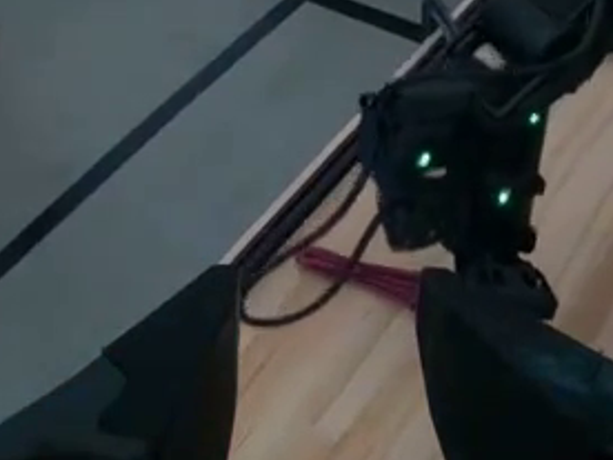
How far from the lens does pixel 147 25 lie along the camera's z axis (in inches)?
91.54

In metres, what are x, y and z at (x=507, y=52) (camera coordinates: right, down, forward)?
(0.131, -0.117, 0.470)

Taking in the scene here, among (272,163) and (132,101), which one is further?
(132,101)

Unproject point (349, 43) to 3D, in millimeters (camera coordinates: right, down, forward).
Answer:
(128, -558, 2121)

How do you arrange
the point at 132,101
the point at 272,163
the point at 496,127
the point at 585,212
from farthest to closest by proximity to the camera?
the point at 132,101, the point at 272,163, the point at 585,212, the point at 496,127

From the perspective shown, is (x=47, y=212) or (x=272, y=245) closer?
(x=272, y=245)

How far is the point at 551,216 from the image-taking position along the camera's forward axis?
681mm

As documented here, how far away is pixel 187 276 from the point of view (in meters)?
1.713

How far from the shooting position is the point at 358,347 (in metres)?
0.628

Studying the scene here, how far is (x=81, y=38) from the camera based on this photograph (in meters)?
2.339

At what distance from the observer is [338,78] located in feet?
6.669

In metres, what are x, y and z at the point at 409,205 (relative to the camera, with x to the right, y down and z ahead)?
(0.072, -0.018, 0.509)

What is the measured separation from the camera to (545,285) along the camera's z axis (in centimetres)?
48.6

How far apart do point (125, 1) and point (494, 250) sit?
2.218 meters

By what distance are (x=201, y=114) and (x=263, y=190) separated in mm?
364

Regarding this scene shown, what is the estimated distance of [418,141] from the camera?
0.483 meters

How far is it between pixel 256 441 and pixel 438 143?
284mm

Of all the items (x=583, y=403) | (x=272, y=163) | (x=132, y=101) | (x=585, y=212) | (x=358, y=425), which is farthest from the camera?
(x=132, y=101)

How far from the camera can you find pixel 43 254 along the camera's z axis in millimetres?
1819

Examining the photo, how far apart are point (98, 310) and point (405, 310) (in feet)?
3.959

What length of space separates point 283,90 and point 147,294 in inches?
28.38

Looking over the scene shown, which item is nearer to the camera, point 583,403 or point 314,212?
point 583,403

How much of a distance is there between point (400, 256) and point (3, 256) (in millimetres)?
1458
